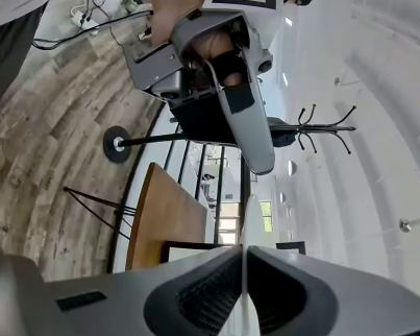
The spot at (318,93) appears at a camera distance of 134.1 in.
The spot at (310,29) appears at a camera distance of 95.4 in.
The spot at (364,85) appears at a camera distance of 89.1 in.
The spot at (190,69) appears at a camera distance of 5.2 in.
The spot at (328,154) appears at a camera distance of 139.8 in.
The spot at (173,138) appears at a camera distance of 48.1 in.
